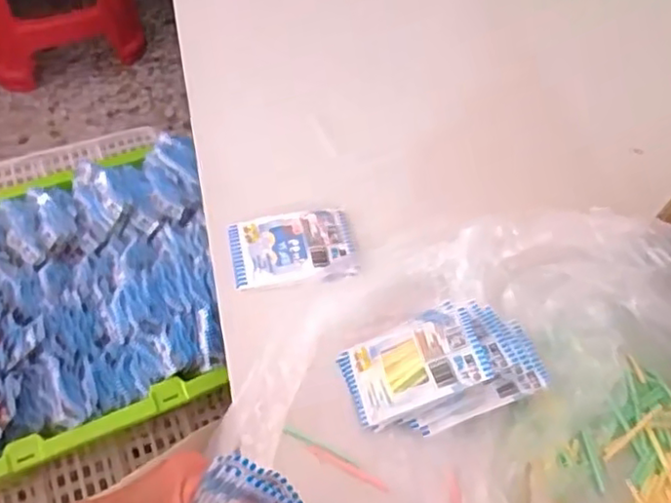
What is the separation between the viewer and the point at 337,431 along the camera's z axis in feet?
1.576

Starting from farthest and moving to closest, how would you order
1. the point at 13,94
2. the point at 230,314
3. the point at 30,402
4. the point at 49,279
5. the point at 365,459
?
the point at 13,94
the point at 49,279
the point at 30,402
the point at 230,314
the point at 365,459

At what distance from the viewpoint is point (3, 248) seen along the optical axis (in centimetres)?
74.3

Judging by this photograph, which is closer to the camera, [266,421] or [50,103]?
[266,421]

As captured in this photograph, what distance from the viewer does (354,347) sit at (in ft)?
1.696

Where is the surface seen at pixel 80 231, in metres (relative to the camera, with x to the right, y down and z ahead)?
(-0.317, -0.025, 0.780)

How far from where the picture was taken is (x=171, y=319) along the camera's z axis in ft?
2.368

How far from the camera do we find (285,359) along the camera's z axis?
508mm

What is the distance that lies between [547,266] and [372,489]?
213 millimetres

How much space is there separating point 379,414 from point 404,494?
58mm

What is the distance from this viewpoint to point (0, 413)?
2.092 feet

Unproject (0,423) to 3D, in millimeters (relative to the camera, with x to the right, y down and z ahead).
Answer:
(-343, 176, 636)

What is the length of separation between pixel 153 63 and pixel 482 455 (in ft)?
4.507

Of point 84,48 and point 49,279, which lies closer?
point 49,279

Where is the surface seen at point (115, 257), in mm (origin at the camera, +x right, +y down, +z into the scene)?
(-272, 8, 778)

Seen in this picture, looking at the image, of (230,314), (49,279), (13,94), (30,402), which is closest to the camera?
(230,314)

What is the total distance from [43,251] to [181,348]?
0.726 feet

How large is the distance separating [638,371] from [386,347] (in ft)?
0.654

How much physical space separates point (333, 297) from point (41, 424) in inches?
14.07

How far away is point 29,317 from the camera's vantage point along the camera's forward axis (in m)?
0.705

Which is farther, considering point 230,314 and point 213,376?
point 213,376

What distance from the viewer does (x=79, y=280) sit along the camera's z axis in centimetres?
74.8

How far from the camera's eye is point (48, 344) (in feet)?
2.254
